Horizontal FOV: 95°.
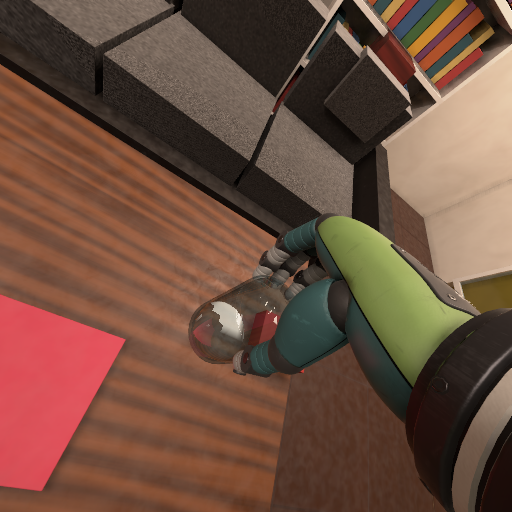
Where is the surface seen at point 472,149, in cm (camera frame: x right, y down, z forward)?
(215.4, -106.0, 231.6)

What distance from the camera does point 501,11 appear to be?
1.23 metres

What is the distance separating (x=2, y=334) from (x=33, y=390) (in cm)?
11.1

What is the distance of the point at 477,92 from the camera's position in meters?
1.97

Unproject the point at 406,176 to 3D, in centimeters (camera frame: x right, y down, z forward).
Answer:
(175.0, -92.4, 270.6)

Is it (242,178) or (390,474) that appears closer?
(242,178)

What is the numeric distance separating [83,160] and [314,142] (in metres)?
1.28

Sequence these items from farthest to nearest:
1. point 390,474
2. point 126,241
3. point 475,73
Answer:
point 475,73
point 390,474
point 126,241

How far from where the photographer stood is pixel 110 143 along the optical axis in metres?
0.65

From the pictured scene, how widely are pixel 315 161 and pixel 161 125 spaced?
2.794 feet

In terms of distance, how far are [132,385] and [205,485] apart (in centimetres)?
25.8

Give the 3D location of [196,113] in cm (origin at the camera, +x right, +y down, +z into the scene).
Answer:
(-25.6, -61.4, 100.3)

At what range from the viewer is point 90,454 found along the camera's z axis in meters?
0.41

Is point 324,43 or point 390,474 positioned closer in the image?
point 324,43

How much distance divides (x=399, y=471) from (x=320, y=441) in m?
0.64

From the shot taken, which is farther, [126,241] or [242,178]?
[242,178]

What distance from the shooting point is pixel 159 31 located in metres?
1.07

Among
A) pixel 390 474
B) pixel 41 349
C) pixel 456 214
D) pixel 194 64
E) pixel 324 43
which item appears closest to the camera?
pixel 41 349

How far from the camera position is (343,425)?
1.27 metres

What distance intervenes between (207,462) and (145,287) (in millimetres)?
407

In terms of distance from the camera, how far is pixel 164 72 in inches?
39.03

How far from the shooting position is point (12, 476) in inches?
14.02

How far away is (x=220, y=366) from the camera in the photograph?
58.7 cm
